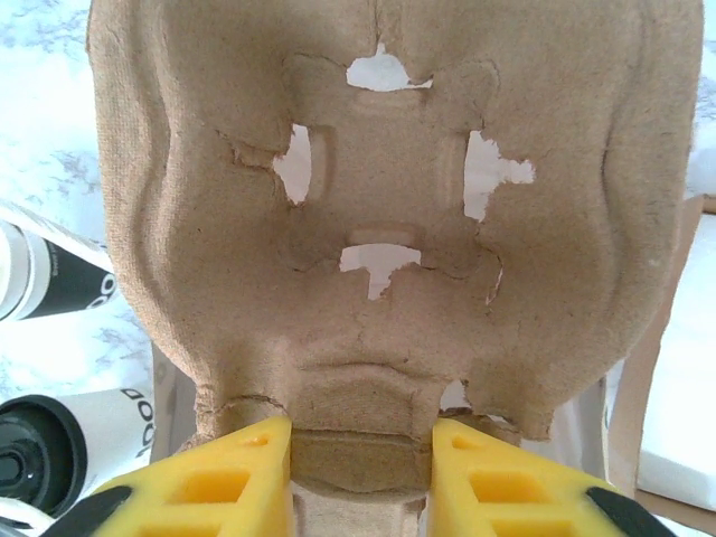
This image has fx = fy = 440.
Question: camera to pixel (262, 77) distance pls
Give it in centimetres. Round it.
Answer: around 10 centimetres

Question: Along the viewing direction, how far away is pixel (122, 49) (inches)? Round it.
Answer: around 3 inches

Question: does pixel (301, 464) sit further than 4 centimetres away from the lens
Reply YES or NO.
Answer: YES

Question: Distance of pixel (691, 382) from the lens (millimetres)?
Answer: around 304 millimetres

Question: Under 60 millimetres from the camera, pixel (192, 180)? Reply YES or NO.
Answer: NO

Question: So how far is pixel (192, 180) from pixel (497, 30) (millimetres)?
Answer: around 64 millimetres

